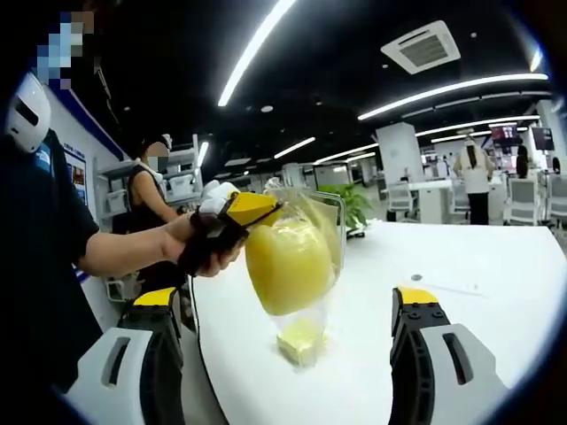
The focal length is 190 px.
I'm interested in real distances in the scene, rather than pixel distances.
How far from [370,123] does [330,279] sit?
5.750 meters

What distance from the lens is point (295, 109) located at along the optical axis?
3.557 m

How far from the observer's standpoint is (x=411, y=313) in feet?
0.206

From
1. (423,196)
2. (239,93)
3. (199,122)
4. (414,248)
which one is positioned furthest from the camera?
(199,122)

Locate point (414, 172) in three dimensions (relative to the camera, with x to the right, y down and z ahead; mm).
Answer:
(3622, -1049, 4290)

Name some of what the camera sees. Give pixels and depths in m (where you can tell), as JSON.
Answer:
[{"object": "bag", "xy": [301, 266], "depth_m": 0.122}, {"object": "standing person", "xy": [151, 208]}, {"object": "white table", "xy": [496, 292]}]

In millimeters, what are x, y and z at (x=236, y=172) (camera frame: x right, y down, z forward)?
(-1441, -1100, 5321)

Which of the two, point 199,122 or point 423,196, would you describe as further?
point 199,122

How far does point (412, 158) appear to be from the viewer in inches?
168.89

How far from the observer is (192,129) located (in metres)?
3.307

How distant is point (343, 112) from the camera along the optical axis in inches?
152.01

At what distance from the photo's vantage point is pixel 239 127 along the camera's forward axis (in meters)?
3.819

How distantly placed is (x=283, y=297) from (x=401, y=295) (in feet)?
0.265

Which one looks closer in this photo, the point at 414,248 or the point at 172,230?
the point at 172,230

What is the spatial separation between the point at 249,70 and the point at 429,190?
10.741 feet

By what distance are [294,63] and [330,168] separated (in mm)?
3605

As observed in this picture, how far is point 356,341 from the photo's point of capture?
298 mm

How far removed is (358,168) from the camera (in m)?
5.356
